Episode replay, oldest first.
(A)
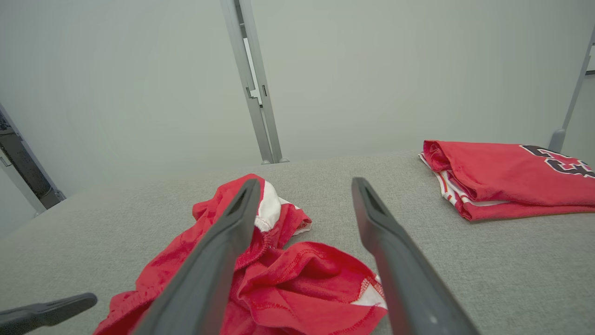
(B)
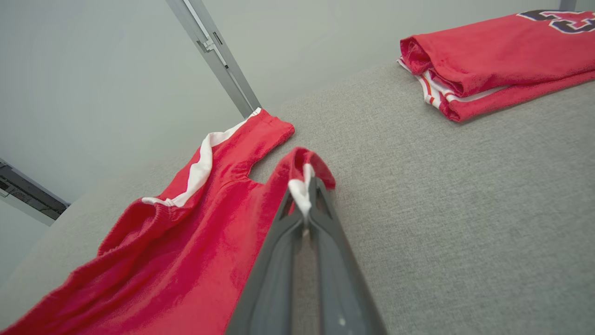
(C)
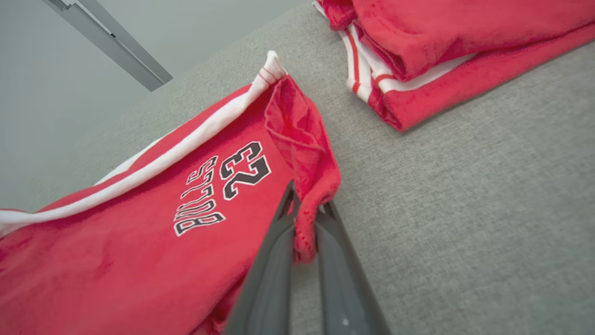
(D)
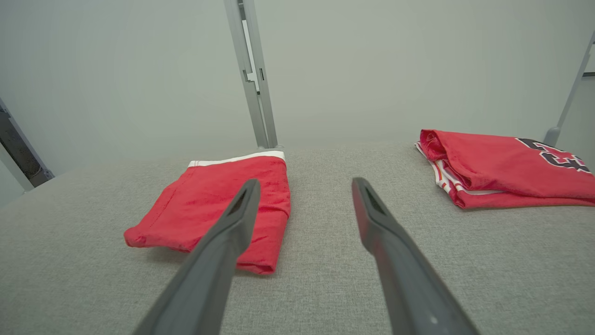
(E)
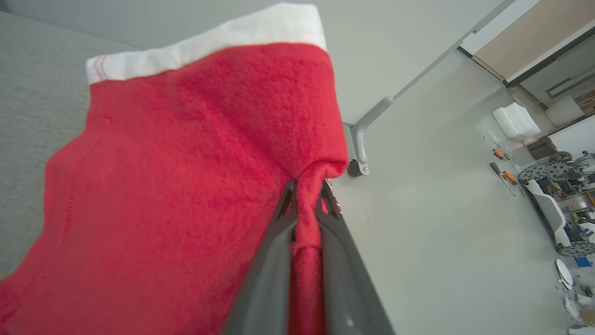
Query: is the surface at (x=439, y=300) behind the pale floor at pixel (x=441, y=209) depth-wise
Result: Nope.
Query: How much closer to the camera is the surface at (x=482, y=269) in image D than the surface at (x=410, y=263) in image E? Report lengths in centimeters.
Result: 68 cm.
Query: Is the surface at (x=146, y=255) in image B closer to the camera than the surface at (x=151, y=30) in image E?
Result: Yep.
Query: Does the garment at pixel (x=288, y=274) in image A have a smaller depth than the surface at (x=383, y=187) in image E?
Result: Yep.
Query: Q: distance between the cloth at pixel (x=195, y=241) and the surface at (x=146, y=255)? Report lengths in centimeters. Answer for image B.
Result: 7 cm.
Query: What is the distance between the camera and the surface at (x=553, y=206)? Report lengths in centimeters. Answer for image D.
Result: 26 cm.
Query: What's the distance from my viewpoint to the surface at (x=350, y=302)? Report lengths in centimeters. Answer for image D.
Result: 19 cm.
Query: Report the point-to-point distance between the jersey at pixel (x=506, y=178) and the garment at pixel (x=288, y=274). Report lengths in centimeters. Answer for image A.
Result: 30 cm.
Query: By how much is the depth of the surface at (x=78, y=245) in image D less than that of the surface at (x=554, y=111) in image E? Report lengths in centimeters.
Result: 282 cm.
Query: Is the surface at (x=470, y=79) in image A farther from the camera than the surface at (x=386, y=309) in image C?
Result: Yep.
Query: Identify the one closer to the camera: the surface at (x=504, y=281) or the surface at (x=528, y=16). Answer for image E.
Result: The surface at (x=504, y=281).
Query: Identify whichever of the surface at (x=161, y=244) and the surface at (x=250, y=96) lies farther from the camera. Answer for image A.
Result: The surface at (x=250, y=96).
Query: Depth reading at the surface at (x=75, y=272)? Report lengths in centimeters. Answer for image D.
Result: 25 cm.
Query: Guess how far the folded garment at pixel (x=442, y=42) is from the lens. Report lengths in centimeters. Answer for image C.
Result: 11 cm.
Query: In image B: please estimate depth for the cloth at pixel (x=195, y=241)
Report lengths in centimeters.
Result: 22 cm.
